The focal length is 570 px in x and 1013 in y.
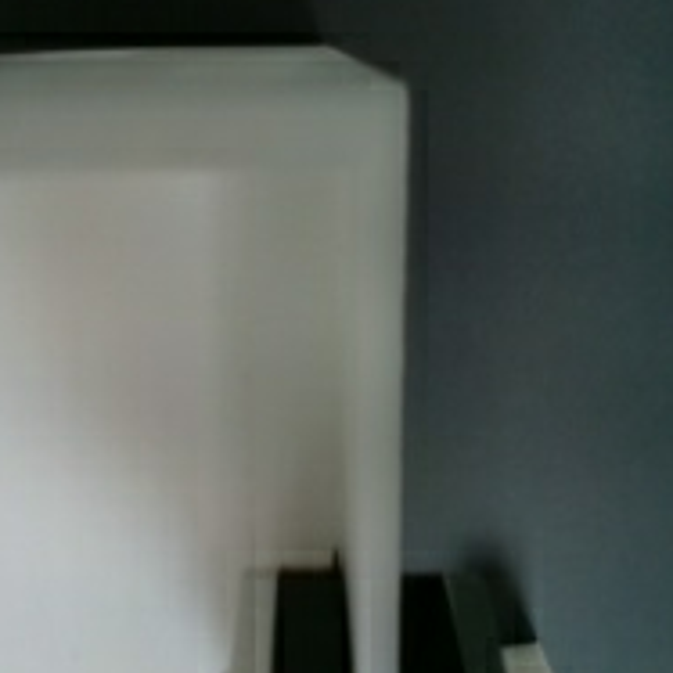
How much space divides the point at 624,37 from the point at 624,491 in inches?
3.37

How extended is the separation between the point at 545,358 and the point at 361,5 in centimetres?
8.8

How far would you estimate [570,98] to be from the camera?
0.177 meters

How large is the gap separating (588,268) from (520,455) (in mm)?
41

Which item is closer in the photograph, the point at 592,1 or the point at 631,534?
the point at 592,1

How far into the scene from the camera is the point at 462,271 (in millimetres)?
182

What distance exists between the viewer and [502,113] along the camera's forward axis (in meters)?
0.175

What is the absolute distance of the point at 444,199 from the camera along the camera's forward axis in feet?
0.583

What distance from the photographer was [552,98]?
0.578 feet

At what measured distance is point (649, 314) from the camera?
191 mm

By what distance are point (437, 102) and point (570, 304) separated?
5.8cm

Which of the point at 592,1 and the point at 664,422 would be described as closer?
the point at 592,1

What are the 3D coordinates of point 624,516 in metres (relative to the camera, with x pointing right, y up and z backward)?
(0.100, -0.035, -0.202)

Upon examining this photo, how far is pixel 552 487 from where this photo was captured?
19.7cm

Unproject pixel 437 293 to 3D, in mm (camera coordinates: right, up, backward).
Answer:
(32, 8, -182)

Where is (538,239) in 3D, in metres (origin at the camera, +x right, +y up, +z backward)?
(0.064, 0.017, -0.183)

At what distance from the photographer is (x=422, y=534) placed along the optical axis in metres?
0.196

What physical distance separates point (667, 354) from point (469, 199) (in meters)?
0.075

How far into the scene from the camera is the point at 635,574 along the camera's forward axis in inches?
8.10
